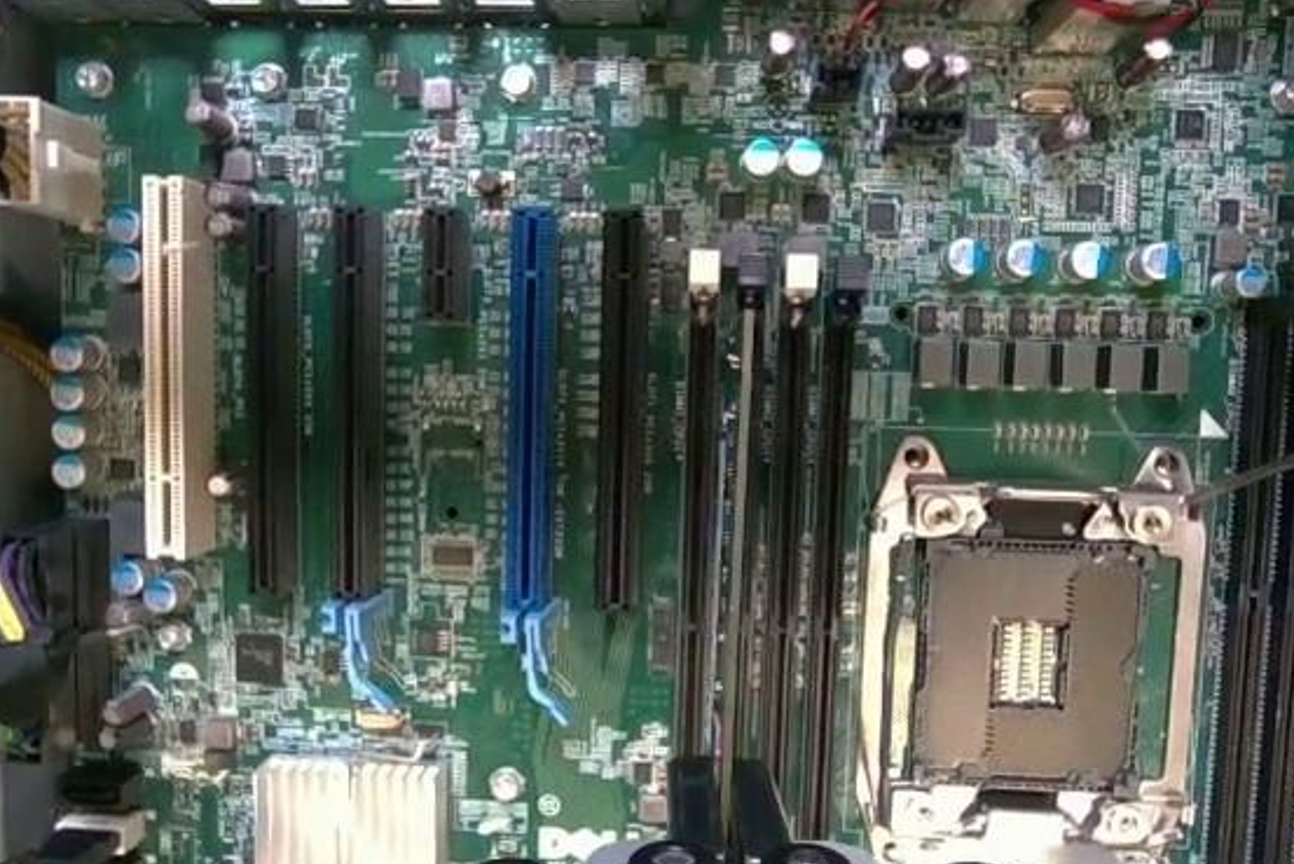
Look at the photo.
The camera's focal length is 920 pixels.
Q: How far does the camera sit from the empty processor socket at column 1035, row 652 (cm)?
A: Maybe 21.4 cm.
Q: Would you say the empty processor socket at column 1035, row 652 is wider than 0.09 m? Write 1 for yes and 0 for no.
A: 0
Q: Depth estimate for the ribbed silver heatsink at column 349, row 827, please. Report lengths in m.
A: The ribbed silver heatsink at column 349, row 827 sits about 0.217 m away.
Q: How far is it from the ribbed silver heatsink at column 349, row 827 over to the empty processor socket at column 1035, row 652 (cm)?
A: Roughly 16.7 cm.
